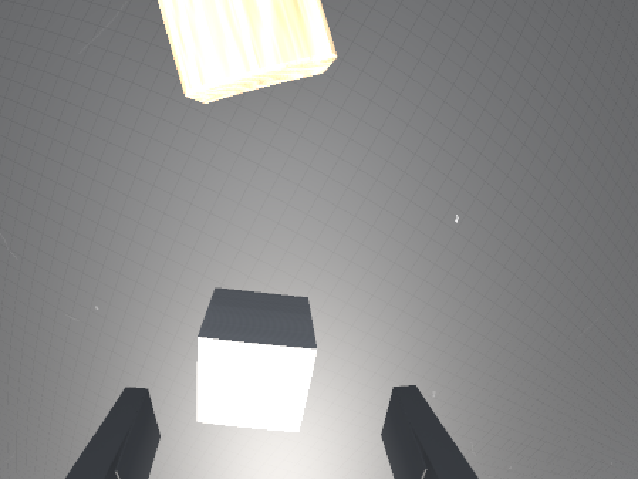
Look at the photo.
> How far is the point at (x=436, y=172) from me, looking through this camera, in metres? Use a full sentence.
The z-distance from the camera to the point at (x=436, y=172) is 0.15 m.
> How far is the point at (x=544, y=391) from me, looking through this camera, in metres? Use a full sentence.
The z-distance from the camera to the point at (x=544, y=391) is 0.20 m.
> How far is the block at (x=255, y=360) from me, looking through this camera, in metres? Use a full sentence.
The z-distance from the camera to the block at (x=255, y=360) is 0.12 m.
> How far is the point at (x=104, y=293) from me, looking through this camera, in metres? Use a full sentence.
The z-distance from the camera to the point at (x=104, y=293) is 0.15 m.
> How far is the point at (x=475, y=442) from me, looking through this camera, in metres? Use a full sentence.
The z-distance from the camera to the point at (x=475, y=442) is 0.21 m.
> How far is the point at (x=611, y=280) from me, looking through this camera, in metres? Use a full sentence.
The z-distance from the camera to the point at (x=611, y=280) is 0.18 m.
